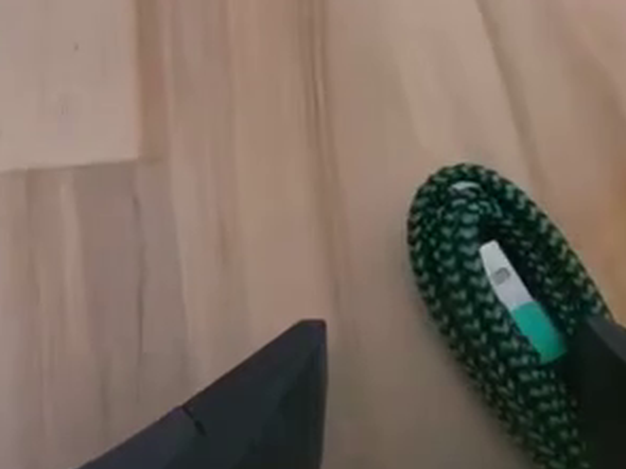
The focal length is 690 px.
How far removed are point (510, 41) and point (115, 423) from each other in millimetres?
105

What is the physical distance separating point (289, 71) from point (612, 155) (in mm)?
66

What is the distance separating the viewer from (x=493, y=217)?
112 millimetres

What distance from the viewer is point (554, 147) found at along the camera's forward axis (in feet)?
0.432

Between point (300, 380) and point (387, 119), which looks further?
point (387, 119)

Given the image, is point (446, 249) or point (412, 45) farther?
point (412, 45)

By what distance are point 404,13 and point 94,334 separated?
8.7 centimetres

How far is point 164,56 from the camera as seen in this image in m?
0.134

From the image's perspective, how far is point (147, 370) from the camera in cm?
11.1

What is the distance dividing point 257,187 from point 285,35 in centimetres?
3.4

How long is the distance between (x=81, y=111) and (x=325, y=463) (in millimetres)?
75

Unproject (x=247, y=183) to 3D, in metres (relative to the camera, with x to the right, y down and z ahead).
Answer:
(-0.011, -0.009, 0.125)

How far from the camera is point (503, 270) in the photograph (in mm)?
109

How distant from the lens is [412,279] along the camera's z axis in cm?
11.9

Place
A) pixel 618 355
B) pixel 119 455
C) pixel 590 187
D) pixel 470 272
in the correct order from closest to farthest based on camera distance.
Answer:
1. pixel 119 455
2. pixel 618 355
3. pixel 470 272
4. pixel 590 187

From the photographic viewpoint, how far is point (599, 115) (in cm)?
13.6

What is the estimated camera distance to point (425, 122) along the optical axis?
0.132 meters

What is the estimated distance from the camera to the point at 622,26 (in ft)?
0.477

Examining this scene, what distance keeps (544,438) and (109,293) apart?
0.072 meters

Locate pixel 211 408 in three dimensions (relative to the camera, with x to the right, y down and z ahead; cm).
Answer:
(-1.1, 1.8, 7.5)

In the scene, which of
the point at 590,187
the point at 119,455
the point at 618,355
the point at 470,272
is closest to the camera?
the point at 119,455

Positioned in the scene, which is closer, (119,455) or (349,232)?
(119,455)

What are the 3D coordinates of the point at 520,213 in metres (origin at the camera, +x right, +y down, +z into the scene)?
(0.035, -0.004, 0.112)
